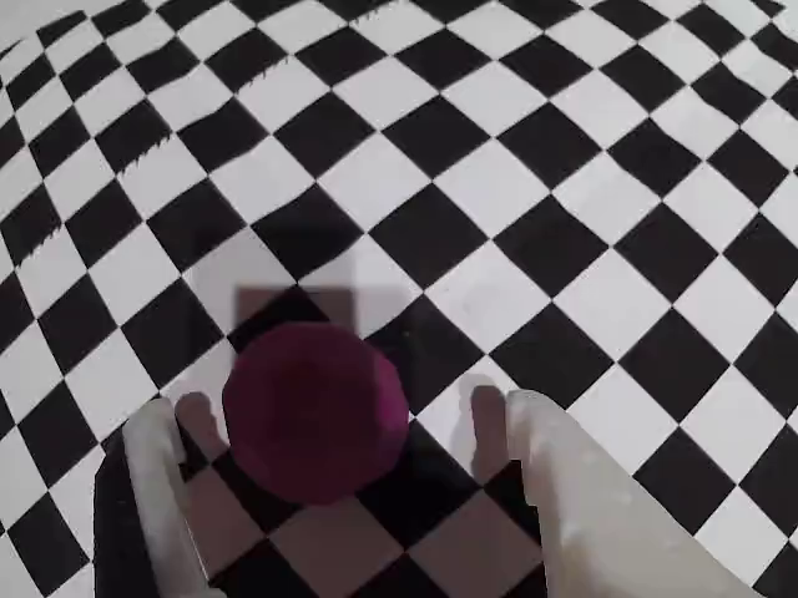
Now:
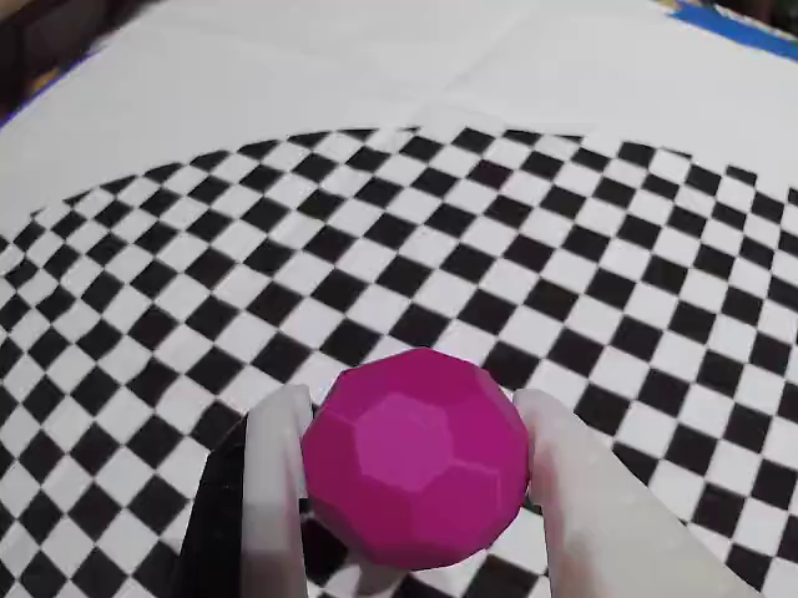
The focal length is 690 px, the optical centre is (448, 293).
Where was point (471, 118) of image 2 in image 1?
out of view
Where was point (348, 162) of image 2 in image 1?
[759, 37]
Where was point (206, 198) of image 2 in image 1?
[537, 13]
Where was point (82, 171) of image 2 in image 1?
out of view
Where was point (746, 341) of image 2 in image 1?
out of view
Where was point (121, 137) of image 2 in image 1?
out of view
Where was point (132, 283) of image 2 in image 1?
[389, 129]
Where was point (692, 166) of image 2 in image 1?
out of view
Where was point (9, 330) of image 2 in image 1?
[118, 167]
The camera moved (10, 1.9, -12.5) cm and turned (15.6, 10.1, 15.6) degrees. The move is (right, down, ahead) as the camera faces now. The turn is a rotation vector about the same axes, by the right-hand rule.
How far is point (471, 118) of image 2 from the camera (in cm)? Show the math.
Same point in image 1: out of view, so can't triangulate
Depth ≈ 37.3 cm
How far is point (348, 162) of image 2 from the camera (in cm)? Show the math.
Same point in image 1: (759, 37)
Lens distortion: too large to triangulate
Depth ≈ 34.7 cm
